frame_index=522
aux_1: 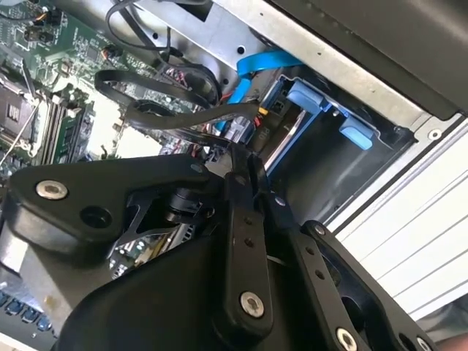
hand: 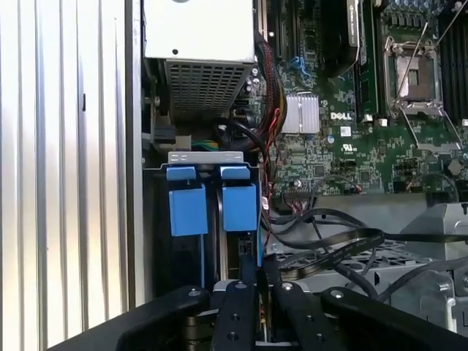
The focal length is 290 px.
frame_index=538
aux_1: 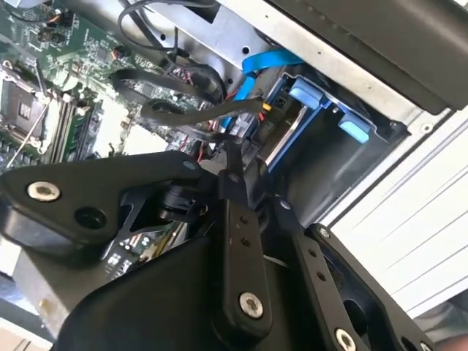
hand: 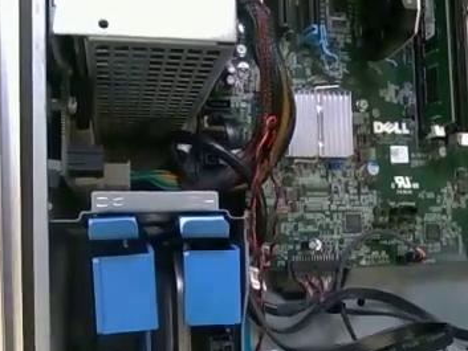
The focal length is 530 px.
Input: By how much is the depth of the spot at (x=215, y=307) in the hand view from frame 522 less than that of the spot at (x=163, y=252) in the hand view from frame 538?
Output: 83 mm
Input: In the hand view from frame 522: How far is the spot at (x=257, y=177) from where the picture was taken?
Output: 176 mm
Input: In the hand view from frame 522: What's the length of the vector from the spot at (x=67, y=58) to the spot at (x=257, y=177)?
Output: 260 mm
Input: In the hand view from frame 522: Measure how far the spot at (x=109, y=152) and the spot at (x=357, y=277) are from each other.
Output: 266 mm
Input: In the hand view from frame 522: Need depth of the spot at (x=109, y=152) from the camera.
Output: 304 mm
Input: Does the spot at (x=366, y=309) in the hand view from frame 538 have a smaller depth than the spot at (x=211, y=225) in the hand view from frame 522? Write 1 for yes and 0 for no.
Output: 0
